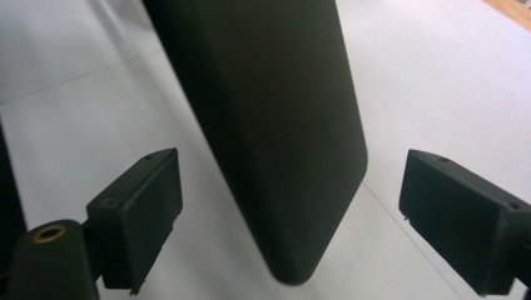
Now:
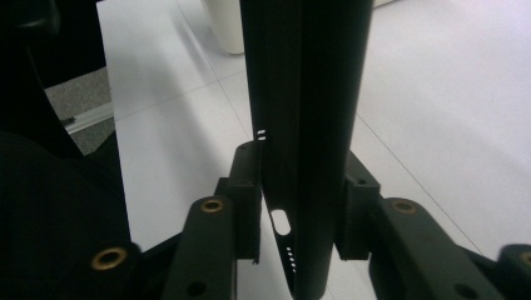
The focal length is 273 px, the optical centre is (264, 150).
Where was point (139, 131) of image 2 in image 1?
[35, 120]
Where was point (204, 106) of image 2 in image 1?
[124, 89]
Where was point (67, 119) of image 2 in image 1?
out of view
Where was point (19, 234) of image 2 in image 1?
out of view
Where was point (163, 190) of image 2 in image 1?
[75, 194]
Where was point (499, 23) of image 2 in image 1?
[414, 16]
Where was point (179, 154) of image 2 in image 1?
[94, 148]
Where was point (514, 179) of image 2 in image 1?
hidden
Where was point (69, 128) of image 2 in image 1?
out of view
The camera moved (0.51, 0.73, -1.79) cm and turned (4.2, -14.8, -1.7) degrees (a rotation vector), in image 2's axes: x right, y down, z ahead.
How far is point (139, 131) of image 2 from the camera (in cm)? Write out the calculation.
In image 1: (35, 120)
Lens distortion: small
Without the rotation = (35, 120) rotated by (-4.2, 14.8, 1.7) degrees = (137, 138)
Parallax in y = 138 - 131 = 7 px, too small to triangulate
Depth by eye ≈ 25.0 cm
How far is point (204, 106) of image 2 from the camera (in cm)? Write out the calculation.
In image 1: (124, 89)
Lens distortion: small
Without the rotation = (124, 89) rotated by (-4.2, 14.8, 1.7) degrees = (207, 111)
Parallax in y = 111 - 106 = 5 px, too small to triangulate
Depth by eye ≈ 25.8 cm
